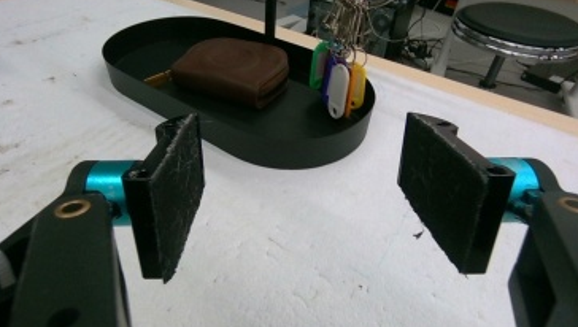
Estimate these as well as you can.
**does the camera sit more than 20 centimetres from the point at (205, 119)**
Yes

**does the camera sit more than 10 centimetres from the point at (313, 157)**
Yes

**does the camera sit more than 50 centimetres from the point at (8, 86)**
No

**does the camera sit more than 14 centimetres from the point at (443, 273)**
Yes

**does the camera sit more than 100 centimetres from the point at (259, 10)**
Yes

